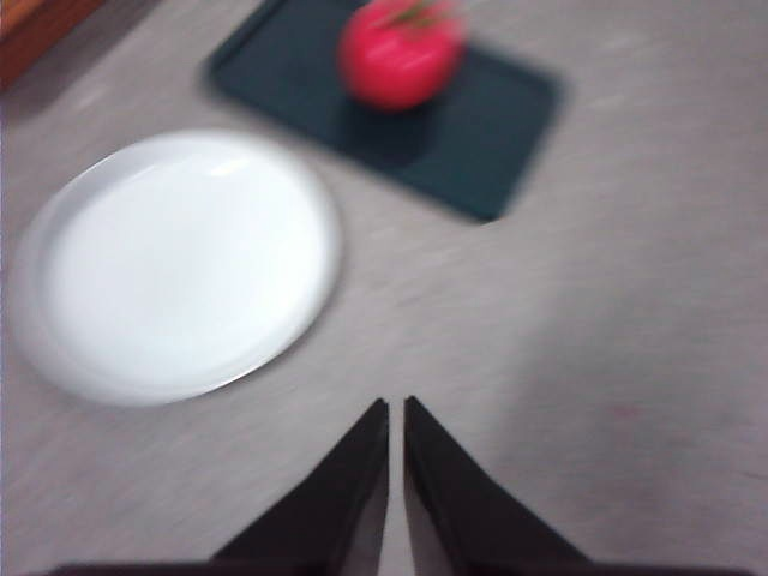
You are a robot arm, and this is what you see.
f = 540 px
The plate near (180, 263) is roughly 9 inches across.
